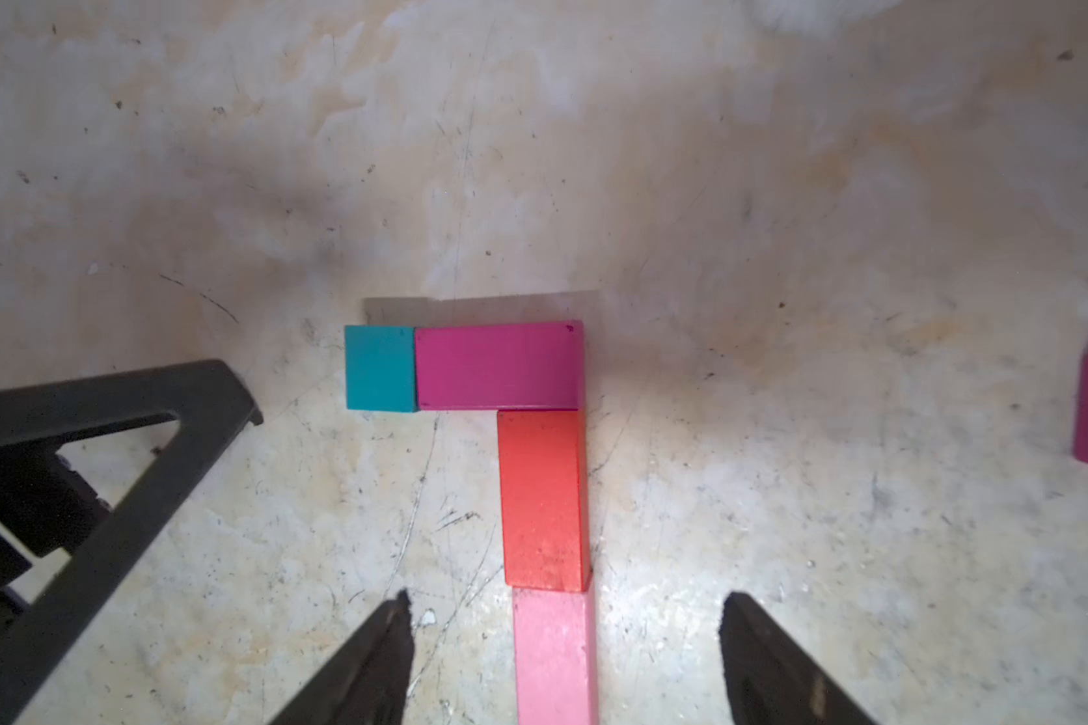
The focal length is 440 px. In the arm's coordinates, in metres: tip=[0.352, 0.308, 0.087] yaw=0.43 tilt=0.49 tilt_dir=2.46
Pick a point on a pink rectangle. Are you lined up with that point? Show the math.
Pink rectangle: pixel (555, 673)
Where the gripper would land: (605, 521)
Error right in the image: about -0.017 m
Error up in the image: about -0.052 m
Image right, in the arm's axes = (cos(yaw), sin(yaw)) = (cos(0.43), sin(0.43)) = (0.909, 0.417)
Image up, in the arm's axes = (-sin(yaw), cos(yaw)) = (-0.417, 0.909)
Move = error right * image right + error up * image up = -0.017 * (0.909, 0.417) + (-0.052) * (-0.417, 0.909) = (0.006, -0.054) m
New position = tip + move = (0.352, 0.308) + (0.006, -0.054) = (0.358, 0.254) m
Length of the move = sqrt(0.006^2 + (-0.054)^2) = 0.054 m
Lined up (within 0.02 m)? 0.054 >= 0.02, so no
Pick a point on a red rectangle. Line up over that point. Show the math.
Red rectangle: pixel (543, 497)
Where the gripper would land: (605, 521)
Error right in the image: about -0.021 m
Error up in the image: about 0.011 m
Image right, in the arm's axes = (cos(yaw), sin(yaw)) = (cos(0.43), sin(0.43)) = (0.909, 0.417)
Image up, in the arm's axes = (-sin(yaw), cos(yaw)) = (-0.417, 0.909)
Move = error right * image right + error up * image up = -0.021 * (0.909, 0.417) + 0.011 * (-0.417, 0.909) = (-0.024, 0.001) m
New position = tip + move = (0.352, 0.308) + (-0.024, 0.001) = (0.328, 0.309) m
Length of the move = sqrt((-0.024)^2 + 0.001^2) = 0.024 m
Lined up already (within 0.02 m)? 0.024 >= 0.02, so no
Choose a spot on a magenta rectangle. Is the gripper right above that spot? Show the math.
Magenta rectangle: pixel (498, 364)
Where the gripper would land: (605, 521)
Error right in the image: about -0.037 m
Error up in the image: about 0.056 m
Image right, in the arm's axes = (cos(yaw), sin(yaw)) = (cos(0.43), sin(0.43)) = (0.909, 0.417)
Image up, in the arm's axes = (-sin(yaw), cos(yaw)) = (-0.417, 0.909)
Move = error right * image right + error up * image up = -0.037 * (0.909, 0.417) + 0.056 * (-0.417, 0.909) = (-0.057, 0.035) m
New position = tip + move = (0.352, 0.308) + (-0.057, 0.035) = (0.295, 0.343) m
Length of the move = sqrt((-0.057)^2 + 0.035^2) = 0.067 m
Lined up (within 0.02 m)? 0.067 >= 0.02, so no
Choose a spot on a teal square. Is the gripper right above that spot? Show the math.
Teal square: pixel (379, 369)
Where the gripper would land: (605, 521)
Error right in the image: about -0.086 m
Error up in the image: about 0.054 m
Image right, in the arm's axes = (cos(yaw), sin(yaw)) = (cos(0.43), sin(0.43)) = (0.909, 0.417)
Image up, in the arm's axes = (-sin(yaw), cos(yaw)) = (-0.417, 0.909)
Move = error right * image right + error up * image up = -0.086 * (0.909, 0.417) + 0.054 * (-0.417, 0.909) = (-0.101, 0.013) m
New position = tip + move = (0.352, 0.308) + (-0.101, 0.013) = (0.251, 0.321) m
Length of the move = sqrt((-0.101)^2 + 0.013^2) = 0.102 m
Lined up (within 0.02 m)? 0.102 >= 0.02, so no
